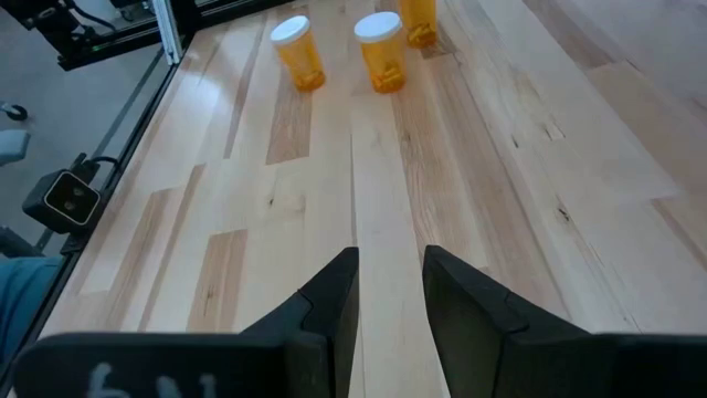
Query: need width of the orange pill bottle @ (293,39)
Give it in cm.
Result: 3.7 cm
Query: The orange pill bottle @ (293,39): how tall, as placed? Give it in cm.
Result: 7.2 cm
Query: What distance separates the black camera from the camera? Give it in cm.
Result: 33.9 cm
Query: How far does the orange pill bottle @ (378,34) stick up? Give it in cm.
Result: 6.7 cm
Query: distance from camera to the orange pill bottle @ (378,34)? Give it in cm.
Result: 32.9 cm
